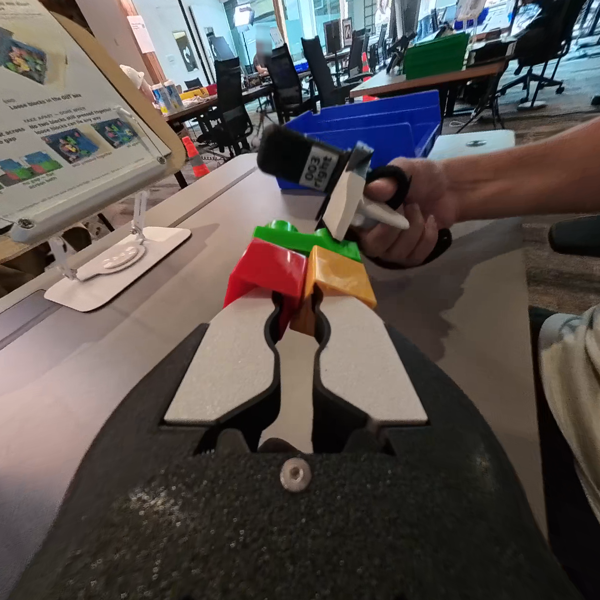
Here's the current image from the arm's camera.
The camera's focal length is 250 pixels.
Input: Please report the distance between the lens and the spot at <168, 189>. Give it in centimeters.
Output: 336.7 cm
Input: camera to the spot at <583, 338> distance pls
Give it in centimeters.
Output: 31.1 cm
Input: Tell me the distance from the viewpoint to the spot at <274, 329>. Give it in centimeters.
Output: 10.0 cm
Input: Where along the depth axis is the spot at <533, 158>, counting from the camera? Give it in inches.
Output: 9.7 in
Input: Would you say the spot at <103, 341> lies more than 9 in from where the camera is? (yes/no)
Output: Yes
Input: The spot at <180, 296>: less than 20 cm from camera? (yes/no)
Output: No
